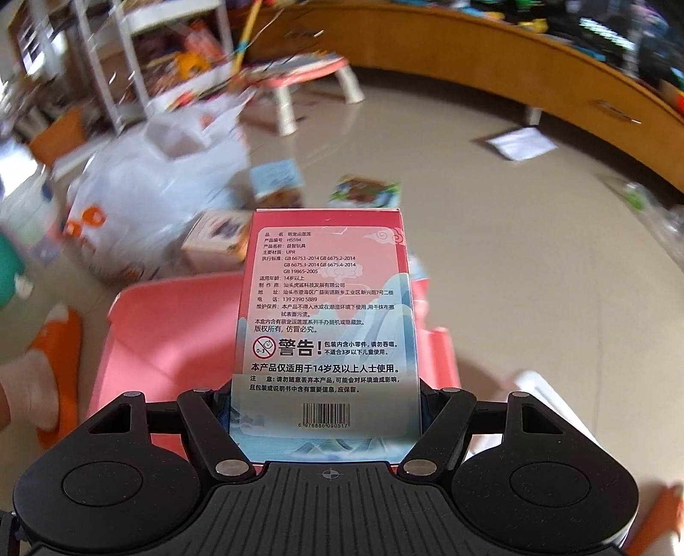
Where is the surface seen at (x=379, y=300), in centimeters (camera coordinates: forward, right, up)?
(11.7, 2.0, -0.1)

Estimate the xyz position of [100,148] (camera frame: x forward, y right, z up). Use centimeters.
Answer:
(86.5, -82.9, 55.4)

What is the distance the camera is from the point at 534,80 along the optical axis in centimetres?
59.1

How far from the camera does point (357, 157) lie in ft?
2.10

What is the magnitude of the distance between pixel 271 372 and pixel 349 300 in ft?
0.13

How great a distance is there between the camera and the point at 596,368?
1.101ft

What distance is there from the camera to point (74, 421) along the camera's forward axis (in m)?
0.32

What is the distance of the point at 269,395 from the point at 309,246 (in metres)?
0.06

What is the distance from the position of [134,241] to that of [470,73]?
3.095 ft

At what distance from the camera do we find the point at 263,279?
12.1 centimetres

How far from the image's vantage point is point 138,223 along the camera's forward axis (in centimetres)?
39.4

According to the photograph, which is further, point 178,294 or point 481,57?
point 481,57

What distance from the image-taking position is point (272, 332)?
113mm

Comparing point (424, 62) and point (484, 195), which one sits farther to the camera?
point (424, 62)

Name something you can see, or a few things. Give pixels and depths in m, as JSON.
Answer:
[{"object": "red-and-blue toy box", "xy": [327, 308], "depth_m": 0.117}]

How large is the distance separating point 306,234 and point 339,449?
0.274 feet

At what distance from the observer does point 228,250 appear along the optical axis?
38.2 centimetres

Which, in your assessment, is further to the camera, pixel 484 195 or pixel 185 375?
pixel 484 195
